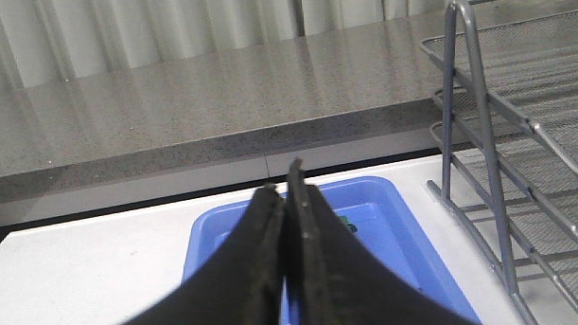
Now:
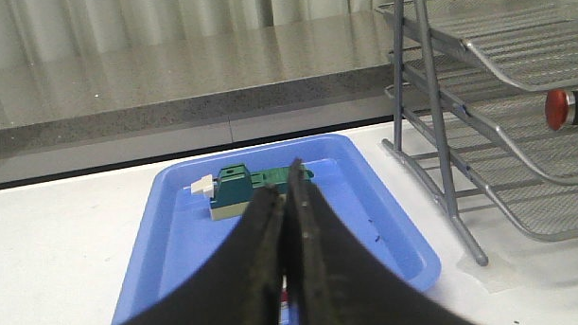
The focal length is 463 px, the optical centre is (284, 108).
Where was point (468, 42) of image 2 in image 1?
[535, 123]
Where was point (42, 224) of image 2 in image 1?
[82, 272]
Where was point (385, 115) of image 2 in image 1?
[428, 147]
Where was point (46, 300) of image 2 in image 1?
out of view
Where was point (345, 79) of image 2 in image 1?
[386, 113]
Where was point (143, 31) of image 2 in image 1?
[174, 45]
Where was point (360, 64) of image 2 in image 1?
[402, 97]
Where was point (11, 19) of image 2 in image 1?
[45, 36]
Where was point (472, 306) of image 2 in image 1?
out of view
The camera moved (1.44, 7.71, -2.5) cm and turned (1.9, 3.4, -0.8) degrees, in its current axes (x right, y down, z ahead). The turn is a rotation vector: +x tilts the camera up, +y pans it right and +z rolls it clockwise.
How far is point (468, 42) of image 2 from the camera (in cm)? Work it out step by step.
In image 1: (535, 123)
Lens distortion: small
Corrected for the turn = (535, 123) rotated by (-1.9, -3.4, 0.8) degrees = (501, 141)
Disparity in y = 141 - 42 = 99 px
Pixels from centre = 141 - 108 = 33 px
Depth = (focal length * move down - pixels from centre * move ahead) / disparity = (463 * 7.71 - 33 * (-2.5)) / 99 = (3569.73 - (-82.5)) / 99 = 3652.23 / 99 = 36.9 cm
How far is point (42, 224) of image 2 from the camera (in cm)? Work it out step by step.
In image 1: (82, 272)
Lens distortion: small
Corrected for the turn = (82, 272) rotated by (-1.9, -3.4, 0.8) degrees = (43, 291)
Disparity in y = 291 - 224 = 67 px
Pixels from centre = 291 - 108 = 183 px
Depth = (focal length * move down - pixels from centre * move ahead) / disparity = (463 * 7.71 - 183 * (-2.5)) / 67 = (3569.73 - (-457.5)) / 67 = 4027.23 / 67 = 60.1 cm
